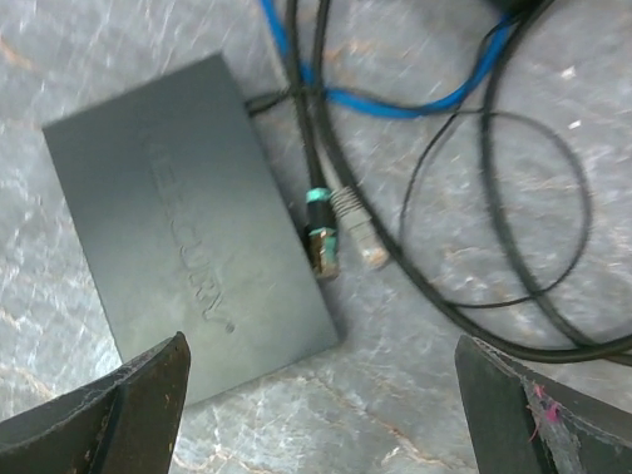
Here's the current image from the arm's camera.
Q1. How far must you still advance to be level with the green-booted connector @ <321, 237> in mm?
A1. about 97 mm

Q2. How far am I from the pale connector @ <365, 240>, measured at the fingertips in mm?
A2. about 114 mm

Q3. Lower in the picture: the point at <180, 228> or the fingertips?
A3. the fingertips

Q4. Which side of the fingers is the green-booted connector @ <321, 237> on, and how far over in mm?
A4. left by 1 mm

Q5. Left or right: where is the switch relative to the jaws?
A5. left

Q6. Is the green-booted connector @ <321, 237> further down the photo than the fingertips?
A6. no

